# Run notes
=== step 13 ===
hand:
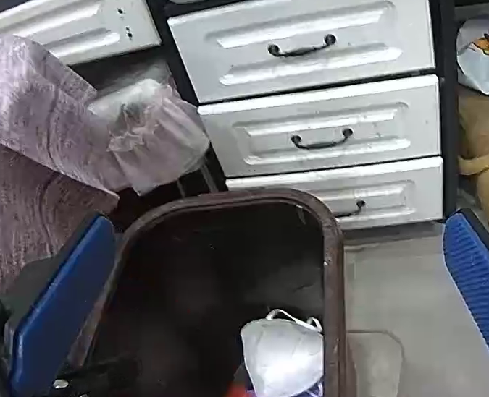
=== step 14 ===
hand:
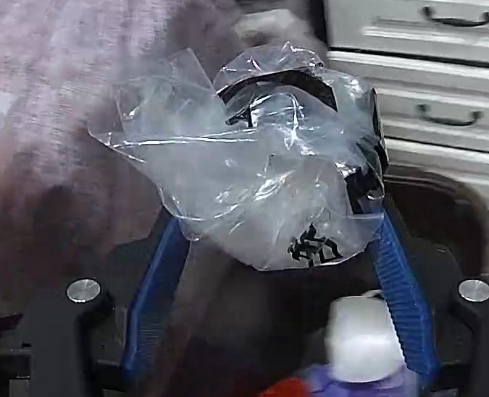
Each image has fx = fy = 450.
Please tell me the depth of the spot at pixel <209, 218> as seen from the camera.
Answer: 11.1 cm
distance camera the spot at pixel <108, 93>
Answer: 24.0 cm
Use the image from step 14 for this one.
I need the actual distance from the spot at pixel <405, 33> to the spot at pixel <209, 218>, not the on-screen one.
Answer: 64.1 cm
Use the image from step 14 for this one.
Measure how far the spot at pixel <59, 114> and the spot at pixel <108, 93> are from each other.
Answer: 3.1 cm
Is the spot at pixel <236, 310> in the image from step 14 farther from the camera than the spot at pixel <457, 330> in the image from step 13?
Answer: no
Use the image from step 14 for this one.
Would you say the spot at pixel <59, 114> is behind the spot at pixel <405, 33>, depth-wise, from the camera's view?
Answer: no
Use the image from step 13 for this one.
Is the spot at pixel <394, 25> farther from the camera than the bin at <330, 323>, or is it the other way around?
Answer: the spot at pixel <394, 25>
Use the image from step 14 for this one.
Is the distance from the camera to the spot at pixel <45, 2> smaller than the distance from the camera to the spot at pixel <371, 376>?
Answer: yes
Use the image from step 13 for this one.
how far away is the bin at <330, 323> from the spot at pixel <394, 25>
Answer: 51.1 cm
